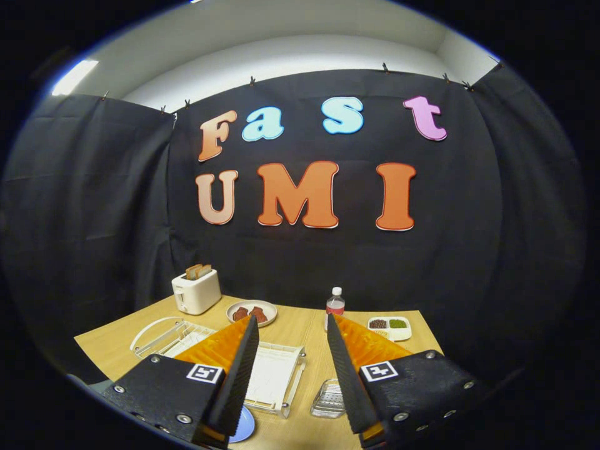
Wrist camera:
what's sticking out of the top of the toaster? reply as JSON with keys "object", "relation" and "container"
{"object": "bread slices", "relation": "in", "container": "toaster"}
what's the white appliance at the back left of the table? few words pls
a toaster
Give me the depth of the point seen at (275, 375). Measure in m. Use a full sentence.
The point seen at (275, 375) lies at roughly 0.370 m from the camera.
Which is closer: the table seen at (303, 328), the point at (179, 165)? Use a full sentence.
Of the table seen at (303, 328) and the point at (179, 165), the camera is closer to the table seen at (303, 328).
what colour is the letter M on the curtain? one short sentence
The letter M is orange.
